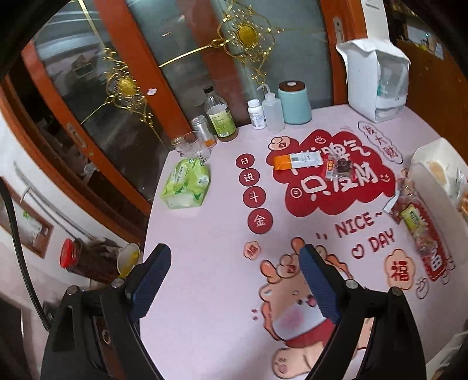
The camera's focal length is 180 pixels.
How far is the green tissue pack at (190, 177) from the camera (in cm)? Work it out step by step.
True size ≈ 14.7 cm
Endpoints: (177, 208), (199, 159)
Size in pixels = √((199 - 177)² + (208 - 159)²) = 54 px
Distance from the camera = focal length × true size / size in pixels = 180 × 14.7 / 54 = 49.0 cm
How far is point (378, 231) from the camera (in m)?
0.274
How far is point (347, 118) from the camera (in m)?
0.500
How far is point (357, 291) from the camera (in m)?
0.061
